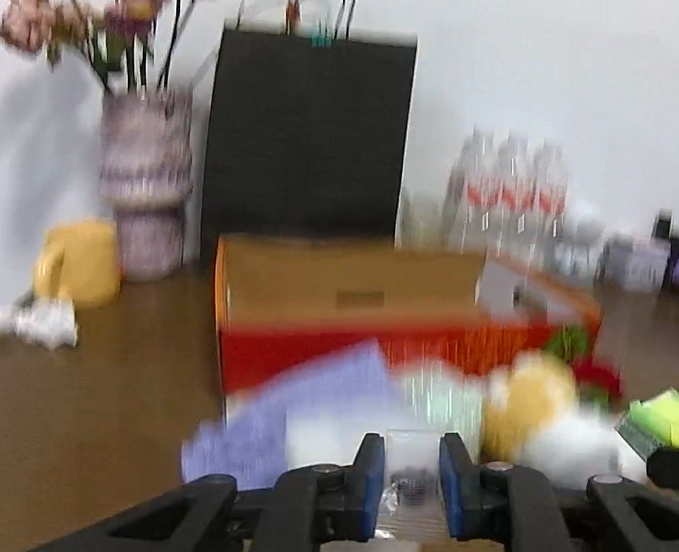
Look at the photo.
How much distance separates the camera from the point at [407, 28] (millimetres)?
roughly 679 mm

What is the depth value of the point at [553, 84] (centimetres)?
roughly 72.8 cm

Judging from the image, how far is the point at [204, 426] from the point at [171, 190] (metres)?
roughly 0.366 m

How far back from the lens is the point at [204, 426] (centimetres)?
roughly 33.3 cm

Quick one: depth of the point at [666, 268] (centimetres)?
roughly 78.3 cm

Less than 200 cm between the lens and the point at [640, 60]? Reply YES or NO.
YES

